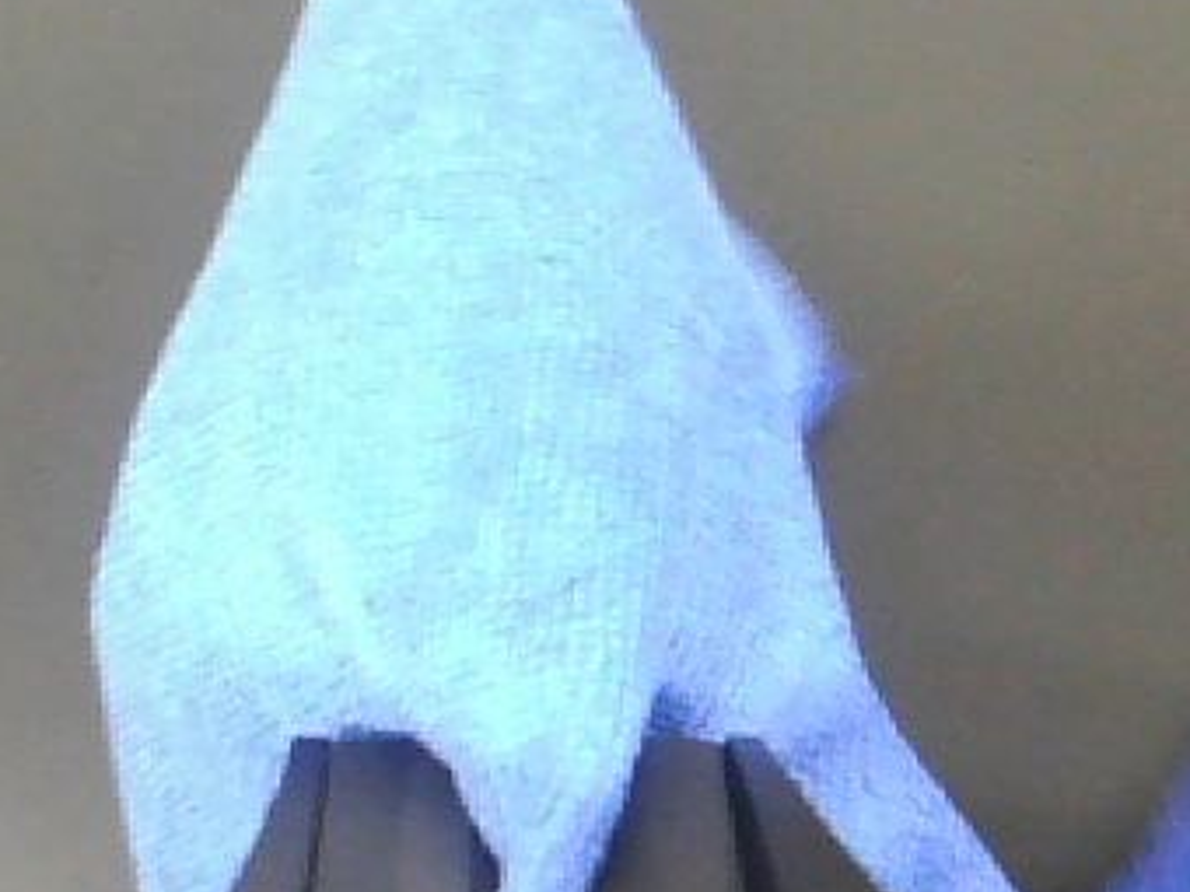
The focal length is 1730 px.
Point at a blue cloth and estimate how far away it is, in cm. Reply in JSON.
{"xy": [463, 487], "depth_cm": 11.6}
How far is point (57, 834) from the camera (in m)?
0.180
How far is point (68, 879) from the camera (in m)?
0.178
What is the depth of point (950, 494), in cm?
18.9
